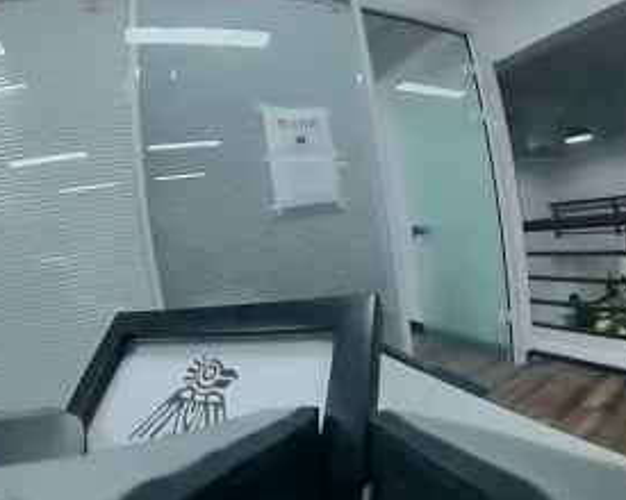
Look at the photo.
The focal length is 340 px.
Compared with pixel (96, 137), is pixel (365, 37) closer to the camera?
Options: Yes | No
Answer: No
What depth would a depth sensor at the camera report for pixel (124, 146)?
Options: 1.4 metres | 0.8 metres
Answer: 1.4 metres
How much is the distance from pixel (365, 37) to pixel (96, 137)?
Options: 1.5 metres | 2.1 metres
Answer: 1.5 metres
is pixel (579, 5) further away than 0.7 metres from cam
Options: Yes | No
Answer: Yes
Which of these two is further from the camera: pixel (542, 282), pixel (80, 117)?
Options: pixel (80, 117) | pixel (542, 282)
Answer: pixel (542, 282)
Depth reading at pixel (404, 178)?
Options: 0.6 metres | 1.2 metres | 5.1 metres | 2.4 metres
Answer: 2.4 metres
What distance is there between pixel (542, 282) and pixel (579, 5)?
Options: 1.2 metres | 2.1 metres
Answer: 2.1 metres
